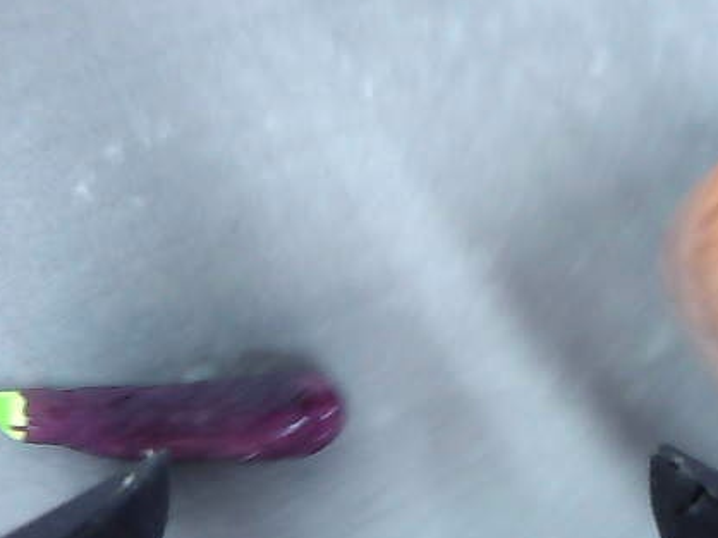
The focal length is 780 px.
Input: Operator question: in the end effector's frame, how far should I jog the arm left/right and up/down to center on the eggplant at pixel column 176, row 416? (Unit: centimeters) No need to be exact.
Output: You'd move 11 centimeters to the left and 10 centimeters down.
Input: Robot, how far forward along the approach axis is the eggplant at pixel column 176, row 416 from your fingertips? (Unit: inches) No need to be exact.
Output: Estimated 8 inches.
